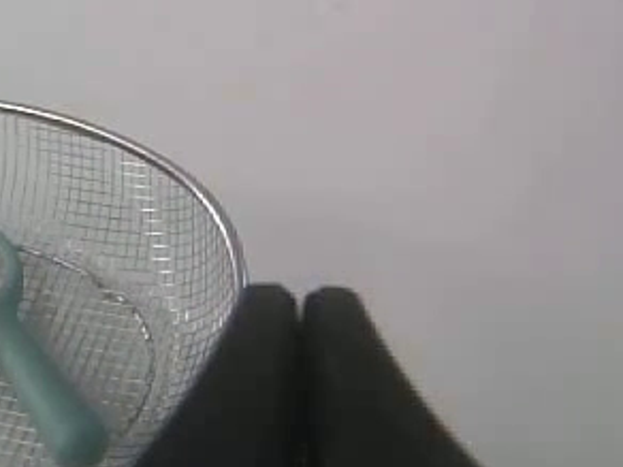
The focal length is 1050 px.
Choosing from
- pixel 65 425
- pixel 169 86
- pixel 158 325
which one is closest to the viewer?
pixel 65 425

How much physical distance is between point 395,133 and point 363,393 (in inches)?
21.16

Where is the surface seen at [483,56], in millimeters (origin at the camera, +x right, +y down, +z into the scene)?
(110, -113, 666)

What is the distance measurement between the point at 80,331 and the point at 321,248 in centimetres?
13.3

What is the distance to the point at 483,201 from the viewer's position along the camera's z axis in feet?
1.94

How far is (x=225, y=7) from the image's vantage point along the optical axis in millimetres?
703

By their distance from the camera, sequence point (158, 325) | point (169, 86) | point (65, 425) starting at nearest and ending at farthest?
point (65, 425) → point (158, 325) → point (169, 86)

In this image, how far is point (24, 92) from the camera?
2.135ft

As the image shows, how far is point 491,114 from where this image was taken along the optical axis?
2.077ft

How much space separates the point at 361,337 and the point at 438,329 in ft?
1.44

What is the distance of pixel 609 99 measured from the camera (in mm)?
641

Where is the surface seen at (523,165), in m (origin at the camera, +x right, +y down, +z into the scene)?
(0.122, -0.039, 0.607)

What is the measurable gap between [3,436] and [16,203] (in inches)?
5.06

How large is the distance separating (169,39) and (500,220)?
251mm

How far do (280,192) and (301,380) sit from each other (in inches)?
19.69

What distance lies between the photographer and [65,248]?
562mm

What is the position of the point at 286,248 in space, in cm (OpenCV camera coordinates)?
(-1.3, 0.8, 57.3)

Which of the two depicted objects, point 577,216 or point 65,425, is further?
point 577,216

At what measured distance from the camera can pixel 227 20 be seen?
2.274 feet

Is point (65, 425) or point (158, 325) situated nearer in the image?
point (65, 425)

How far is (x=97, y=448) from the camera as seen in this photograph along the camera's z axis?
18.96 inches

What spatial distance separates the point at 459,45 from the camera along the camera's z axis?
2.211 ft

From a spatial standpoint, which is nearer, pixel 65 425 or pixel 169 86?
pixel 65 425
